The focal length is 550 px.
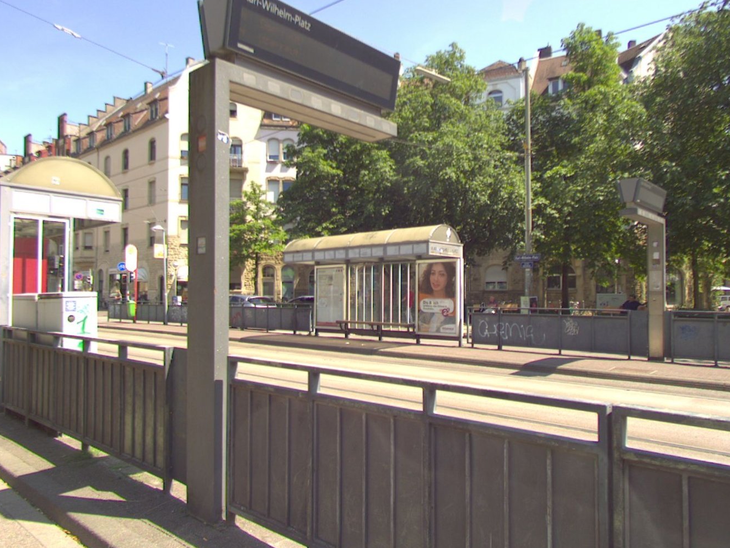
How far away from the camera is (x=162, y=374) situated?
10.1 m

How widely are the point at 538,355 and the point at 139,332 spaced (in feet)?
48.9

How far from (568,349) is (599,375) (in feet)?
7.54

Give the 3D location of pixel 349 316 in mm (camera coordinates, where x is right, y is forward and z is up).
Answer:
(-449, 15948, -1202)

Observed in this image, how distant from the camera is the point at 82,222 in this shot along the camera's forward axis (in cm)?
803

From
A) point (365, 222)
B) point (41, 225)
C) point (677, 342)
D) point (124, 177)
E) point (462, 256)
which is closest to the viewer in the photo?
point (41, 225)

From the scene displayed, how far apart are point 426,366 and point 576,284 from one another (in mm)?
37857

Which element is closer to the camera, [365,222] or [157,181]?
[365,222]

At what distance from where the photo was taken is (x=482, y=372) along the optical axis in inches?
404

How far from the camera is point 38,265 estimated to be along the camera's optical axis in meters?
6.54

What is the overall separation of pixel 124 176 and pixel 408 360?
44930 millimetres

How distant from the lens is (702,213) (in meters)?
18.8

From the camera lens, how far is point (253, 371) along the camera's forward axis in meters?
10.6

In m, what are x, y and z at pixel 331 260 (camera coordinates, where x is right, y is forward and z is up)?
(-0.89, 14.60, 0.36)

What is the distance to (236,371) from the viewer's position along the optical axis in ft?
34.7

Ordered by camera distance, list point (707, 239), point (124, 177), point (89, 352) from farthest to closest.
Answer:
point (124, 177) > point (707, 239) > point (89, 352)

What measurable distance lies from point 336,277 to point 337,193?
16.9 meters

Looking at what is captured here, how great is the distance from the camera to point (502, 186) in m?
22.4

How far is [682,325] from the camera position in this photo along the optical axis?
33.4ft

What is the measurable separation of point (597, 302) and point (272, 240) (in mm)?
22757

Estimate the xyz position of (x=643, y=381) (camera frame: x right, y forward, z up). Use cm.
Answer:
(448, 883, -167)

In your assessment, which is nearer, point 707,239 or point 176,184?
point 707,239

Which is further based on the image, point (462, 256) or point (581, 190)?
point (581, 190)
